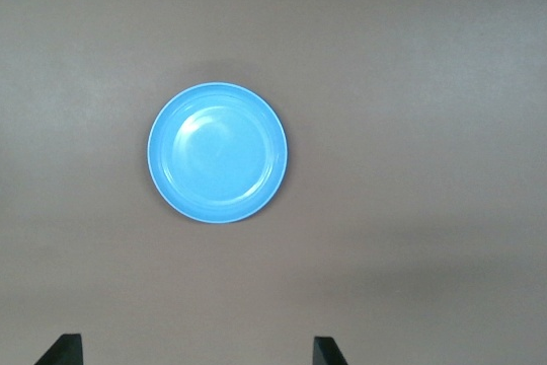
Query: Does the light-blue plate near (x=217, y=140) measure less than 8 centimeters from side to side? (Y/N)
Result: N
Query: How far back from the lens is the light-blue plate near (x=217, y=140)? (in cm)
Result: approx. 56.4 centimeters
